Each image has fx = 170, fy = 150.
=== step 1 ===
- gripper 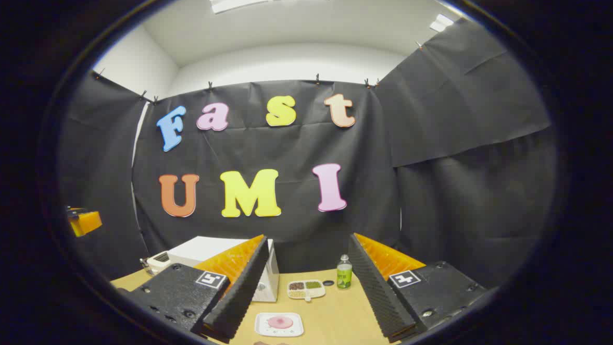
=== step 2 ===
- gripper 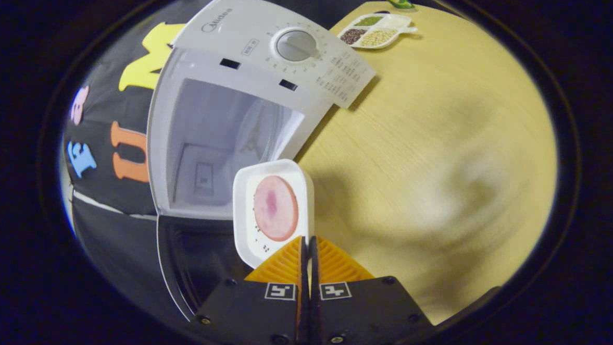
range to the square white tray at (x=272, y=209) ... 188 millimeters
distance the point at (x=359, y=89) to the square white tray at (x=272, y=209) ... 207 millimeters
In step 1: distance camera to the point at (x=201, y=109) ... 903 millimeters
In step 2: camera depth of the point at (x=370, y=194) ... 192 millimeters
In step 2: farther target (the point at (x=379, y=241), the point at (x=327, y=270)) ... the point at (x=379, y=241)
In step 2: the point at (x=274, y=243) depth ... 188 millimeters
